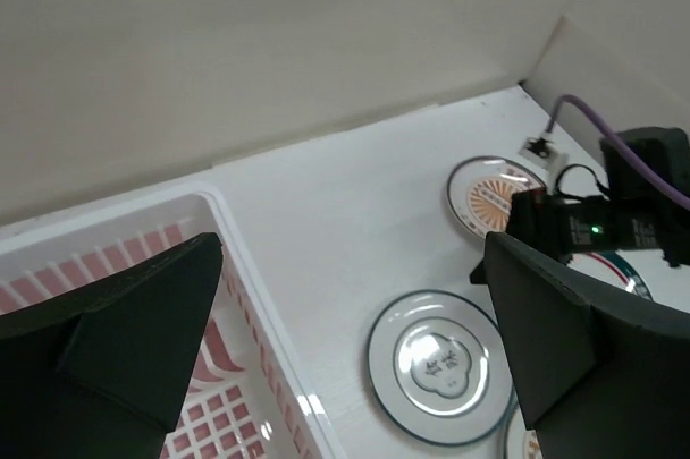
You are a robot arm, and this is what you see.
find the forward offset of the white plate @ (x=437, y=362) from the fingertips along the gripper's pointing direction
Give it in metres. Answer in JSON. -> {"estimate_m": 0.095}
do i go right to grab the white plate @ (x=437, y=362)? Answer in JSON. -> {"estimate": true}
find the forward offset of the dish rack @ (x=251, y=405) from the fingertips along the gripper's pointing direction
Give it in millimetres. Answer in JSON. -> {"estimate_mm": 36}
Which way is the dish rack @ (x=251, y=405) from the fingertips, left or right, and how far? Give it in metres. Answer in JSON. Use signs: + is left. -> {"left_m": 0.113}
